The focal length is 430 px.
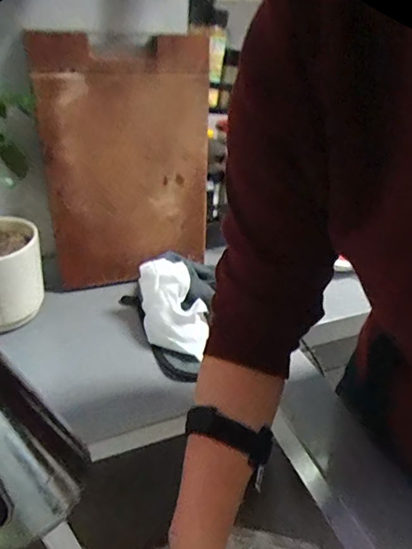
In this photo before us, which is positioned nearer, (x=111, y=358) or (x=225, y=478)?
(x=225, y=478)

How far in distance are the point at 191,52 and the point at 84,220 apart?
28.2cm

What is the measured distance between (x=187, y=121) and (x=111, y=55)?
132 millimetres

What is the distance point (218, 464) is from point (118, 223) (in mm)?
414

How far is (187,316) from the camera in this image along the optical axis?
1.855 ft

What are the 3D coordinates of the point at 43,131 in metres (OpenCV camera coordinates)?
(-0.213, -0.188, 0.568)

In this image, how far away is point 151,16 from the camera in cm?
57.9

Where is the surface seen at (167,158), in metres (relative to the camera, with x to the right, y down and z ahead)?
(-0.057, -0.173, 0.641)

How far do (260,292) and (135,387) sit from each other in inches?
9.41

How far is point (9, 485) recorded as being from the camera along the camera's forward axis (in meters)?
0.144

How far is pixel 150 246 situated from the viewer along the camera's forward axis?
696 millimetres

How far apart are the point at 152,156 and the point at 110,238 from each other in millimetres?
140

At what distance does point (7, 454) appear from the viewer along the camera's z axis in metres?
0.143

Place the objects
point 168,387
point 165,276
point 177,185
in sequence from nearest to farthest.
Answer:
point 168,387 → point 165,276 → point 177,185

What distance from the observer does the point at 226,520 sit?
350 mm

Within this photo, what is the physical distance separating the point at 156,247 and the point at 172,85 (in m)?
0.242

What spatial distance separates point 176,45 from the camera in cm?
59.4

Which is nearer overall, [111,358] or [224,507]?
[224,507]

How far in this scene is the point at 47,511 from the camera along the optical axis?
0.151 metres

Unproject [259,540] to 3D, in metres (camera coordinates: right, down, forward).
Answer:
(0.048, 0.238, 0.387)

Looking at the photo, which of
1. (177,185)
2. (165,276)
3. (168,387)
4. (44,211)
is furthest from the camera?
(44,211)

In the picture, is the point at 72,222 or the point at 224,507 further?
the point at 72,222

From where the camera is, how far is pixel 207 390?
38.5 cm
